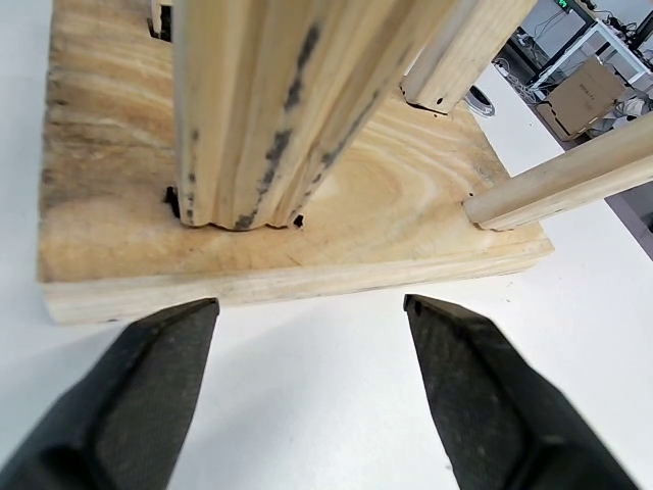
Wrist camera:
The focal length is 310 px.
Could you tell me how far apart the spot at [391, 265] and the leg at [265, 101] really are? Reply in plain English. The distance separating the spot at [391, 265] and the leg at [265, 101] is roughly 9.6 cm.
Okay, how far behind the leg at [265, 101] does the spot at [391, 265] sit? Reply in plain English. Behind the leg at [265, 101], at a greater camera distance, sits the spot at [391, 265], by 7.6 cm.
Camera distance of the spot at [274, 461]? Reply in plain English. In camera coordinates, the spot at [274, 461] has a depth of 11.0 cm.
The spot at [313, 145] is how far from the camera? Reply in plain English. The camera sees the spot at [313, 145] at a depth of 8.6 cm.
Roughly how far is the spot at [274, 461] from the spot at [313, 145] in the actual scene? Reply in plain English. Measured point to point, the spot at [274, 461] and the spot at [313, 145] are 10.6 cm apart.
quick q: the spot at [315, 79] farther from cam than the spot at [328, 442]? Write 1 for yes and 0 for no. 0
